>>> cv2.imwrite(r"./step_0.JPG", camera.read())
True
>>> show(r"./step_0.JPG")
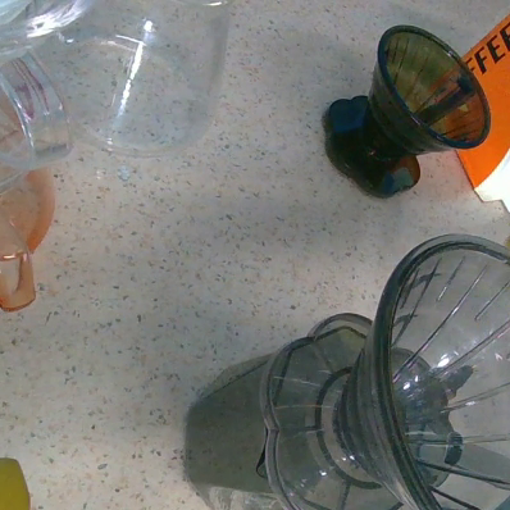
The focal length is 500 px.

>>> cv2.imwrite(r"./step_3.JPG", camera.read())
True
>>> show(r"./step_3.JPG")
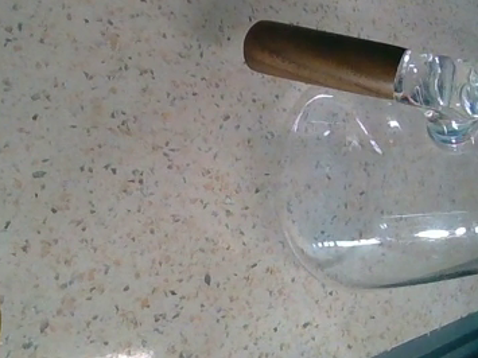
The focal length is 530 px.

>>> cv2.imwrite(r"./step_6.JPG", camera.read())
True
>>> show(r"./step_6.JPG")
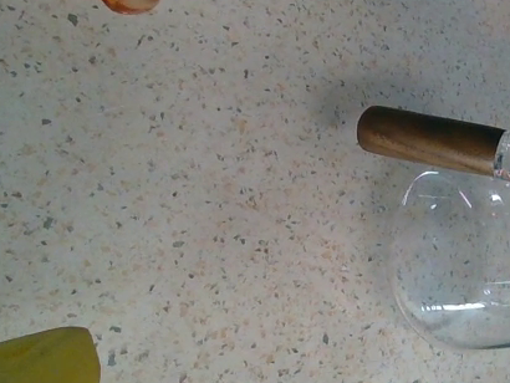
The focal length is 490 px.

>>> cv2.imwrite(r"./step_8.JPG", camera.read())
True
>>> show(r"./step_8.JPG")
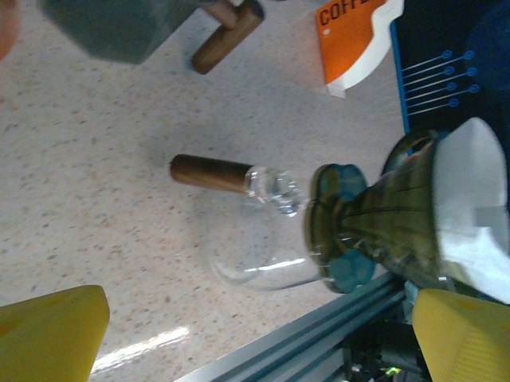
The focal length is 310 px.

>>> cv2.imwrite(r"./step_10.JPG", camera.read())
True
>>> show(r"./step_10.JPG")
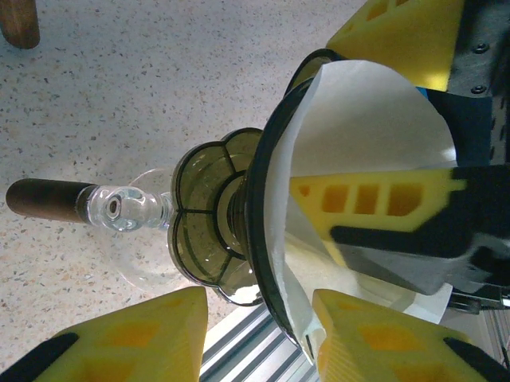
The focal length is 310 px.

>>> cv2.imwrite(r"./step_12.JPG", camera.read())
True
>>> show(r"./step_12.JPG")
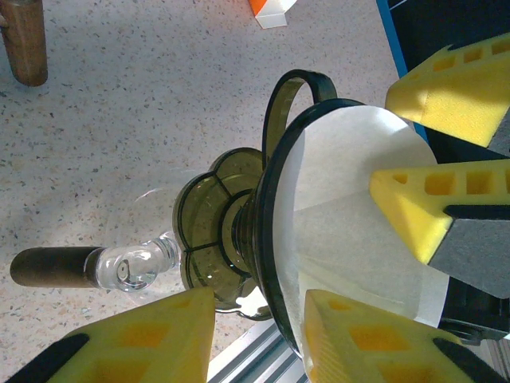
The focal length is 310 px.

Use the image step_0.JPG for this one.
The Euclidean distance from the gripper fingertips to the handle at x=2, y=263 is 5.9 inches.
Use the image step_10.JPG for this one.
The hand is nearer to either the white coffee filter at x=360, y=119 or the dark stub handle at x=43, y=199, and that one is the white coffee filter.
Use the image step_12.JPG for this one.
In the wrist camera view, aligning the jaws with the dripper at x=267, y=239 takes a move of 0.1 inches right and 0.8 inches up.
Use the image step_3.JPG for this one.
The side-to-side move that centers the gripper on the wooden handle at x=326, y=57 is 1.0 inches right.
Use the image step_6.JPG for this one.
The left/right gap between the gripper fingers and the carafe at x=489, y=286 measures 4.2 inches right.
